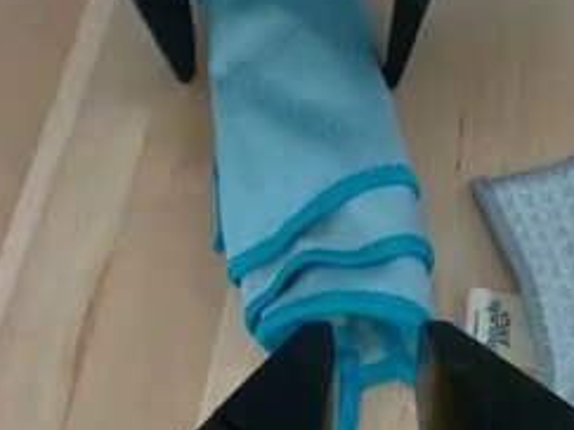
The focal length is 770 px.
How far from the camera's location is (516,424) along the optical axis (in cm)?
7.2

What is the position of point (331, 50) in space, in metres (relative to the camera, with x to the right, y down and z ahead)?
(0.016, -0.058, 0.271)

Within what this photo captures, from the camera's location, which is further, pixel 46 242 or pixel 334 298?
pixel 46 242

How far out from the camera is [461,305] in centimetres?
24.8

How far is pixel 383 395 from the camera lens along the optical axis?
0.795 ft

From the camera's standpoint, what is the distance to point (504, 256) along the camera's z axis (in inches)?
9.88

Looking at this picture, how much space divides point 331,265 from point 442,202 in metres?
0.054

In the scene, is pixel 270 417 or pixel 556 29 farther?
pixel 556 29

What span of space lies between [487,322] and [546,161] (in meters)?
0.062

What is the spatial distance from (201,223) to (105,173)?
0.047 meters

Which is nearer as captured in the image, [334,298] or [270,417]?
[270,417]

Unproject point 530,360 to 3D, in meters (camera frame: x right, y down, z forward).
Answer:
(0.076, 0.045, 0.235)

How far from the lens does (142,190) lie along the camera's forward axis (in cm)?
29.1

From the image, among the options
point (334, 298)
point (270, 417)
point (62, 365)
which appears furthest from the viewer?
point (62, 365)

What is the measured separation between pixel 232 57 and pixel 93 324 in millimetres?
107

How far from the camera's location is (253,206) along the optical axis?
0.249 m

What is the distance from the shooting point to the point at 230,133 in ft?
0.872

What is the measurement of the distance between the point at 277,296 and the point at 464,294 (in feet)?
0.205

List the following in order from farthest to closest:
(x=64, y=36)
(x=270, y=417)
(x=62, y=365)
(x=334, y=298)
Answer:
1. (x=64, y=36)
2. (x=62, y=365)
3. (x=334, y=298)
4. (x=270, y=417)

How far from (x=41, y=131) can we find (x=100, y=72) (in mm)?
34

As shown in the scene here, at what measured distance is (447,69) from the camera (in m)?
0.284

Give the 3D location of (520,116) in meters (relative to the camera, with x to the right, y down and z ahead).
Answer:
(0.083, -0.035, 0.270)

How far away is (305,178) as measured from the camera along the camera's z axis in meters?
0.247
